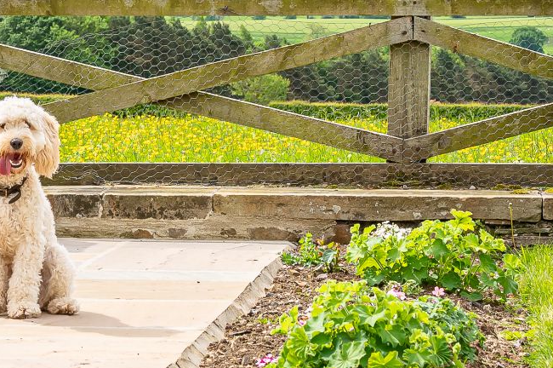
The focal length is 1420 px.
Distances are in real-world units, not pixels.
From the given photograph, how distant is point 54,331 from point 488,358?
159cm

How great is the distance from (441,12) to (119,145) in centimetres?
204

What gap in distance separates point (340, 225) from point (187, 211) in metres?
0.84

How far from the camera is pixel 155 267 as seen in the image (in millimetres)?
6864

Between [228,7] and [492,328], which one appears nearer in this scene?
[492,328]

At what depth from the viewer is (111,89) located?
26.4ft

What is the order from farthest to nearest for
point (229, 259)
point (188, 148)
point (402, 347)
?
point (188, 148) > point (229, 259) > point (402, 347)

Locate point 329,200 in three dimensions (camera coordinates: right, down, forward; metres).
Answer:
(0.29, 0.09, 7.82)

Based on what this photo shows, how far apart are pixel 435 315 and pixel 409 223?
2.93m

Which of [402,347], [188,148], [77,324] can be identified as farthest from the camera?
[188,148]

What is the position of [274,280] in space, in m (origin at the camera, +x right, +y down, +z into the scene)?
(-0.01, 0.45, 6.74)

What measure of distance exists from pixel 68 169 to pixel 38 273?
2.73 meters

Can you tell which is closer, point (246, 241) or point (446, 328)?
point (446, 328)

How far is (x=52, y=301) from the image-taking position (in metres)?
5.69

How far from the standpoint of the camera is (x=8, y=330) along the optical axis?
533 cm

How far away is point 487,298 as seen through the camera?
6.31 metres

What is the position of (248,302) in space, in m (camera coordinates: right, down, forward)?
(-0.12, 0.50, 6.08)

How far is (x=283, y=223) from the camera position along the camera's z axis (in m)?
7.82

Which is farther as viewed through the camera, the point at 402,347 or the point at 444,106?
the point at 444,106

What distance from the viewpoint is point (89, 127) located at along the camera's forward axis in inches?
337

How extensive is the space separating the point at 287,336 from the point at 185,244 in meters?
2.57

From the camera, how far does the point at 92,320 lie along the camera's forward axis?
5.54 m

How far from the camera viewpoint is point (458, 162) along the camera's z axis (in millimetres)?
8343
